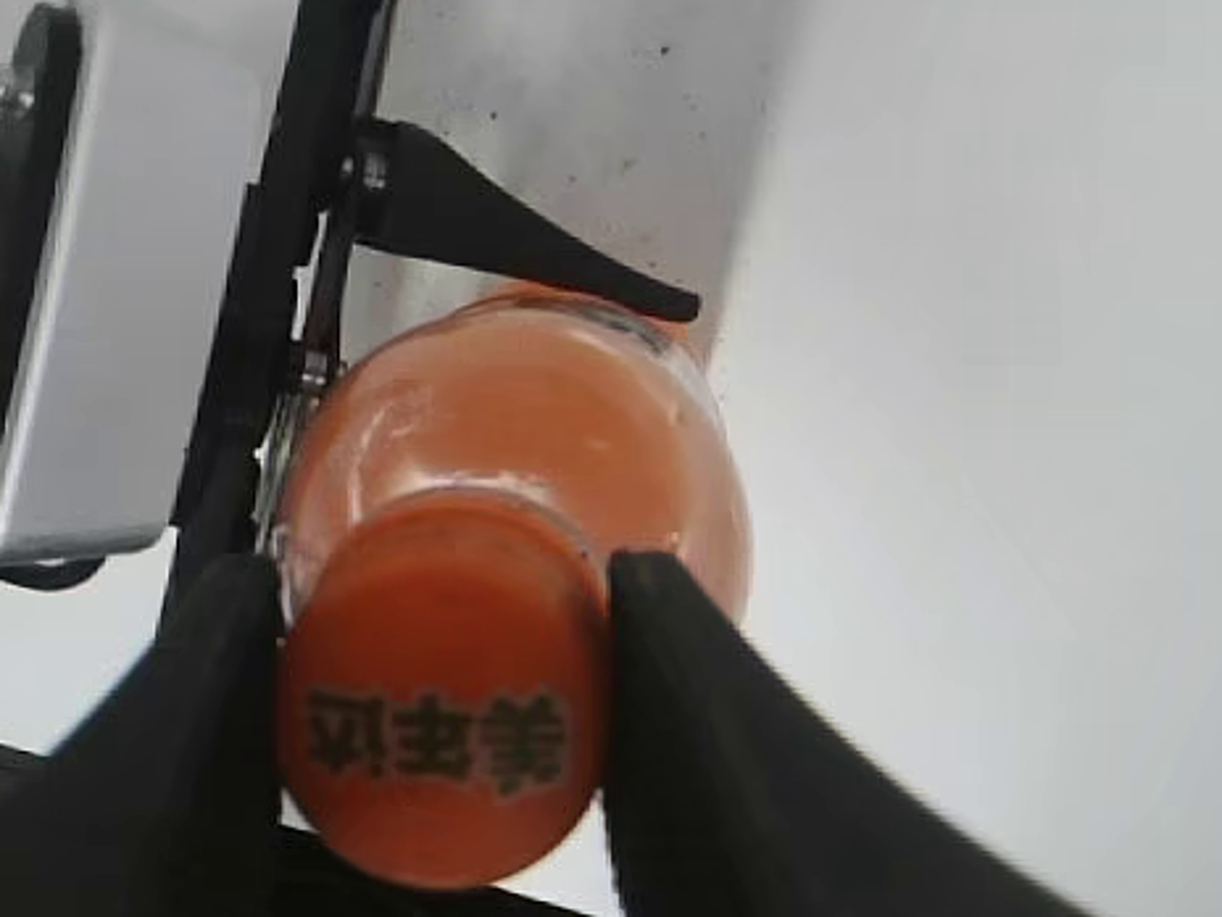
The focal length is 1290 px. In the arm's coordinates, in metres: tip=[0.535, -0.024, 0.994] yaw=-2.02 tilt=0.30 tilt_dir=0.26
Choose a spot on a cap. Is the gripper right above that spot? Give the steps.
Cap: pixel (443, 731)
Where the gripper would land: (450, 650)
Gap right in the image ≈ 0.000 m
Gap up in the image ≈ -0.007 m
Image right, in the arm's axes = (cos(yaw), sin(yaw)) = (cos(-2.02), sin(-2.02)) = (-0.434, -0.901)
Image up, in the arm's axes = (-sin(yaw), cos(yaw)) = (0.901, -0.434)
Move = gap right * image right + gap up * image up = 0.000 * (-0.434, -0.901) + (-0.007) * (0.901, -0.434) = (-0.006, 0.003) m
Target = tip + move = (0.535, -0.024) + (-0.006, 0.003) = (0.529, -0.021) m
Distance to move = sqrt((-0.006)^2 + 0.003^2) = 0.007 m
Lined up (within 0.02 m)? 0.007 < 0.02, so yes
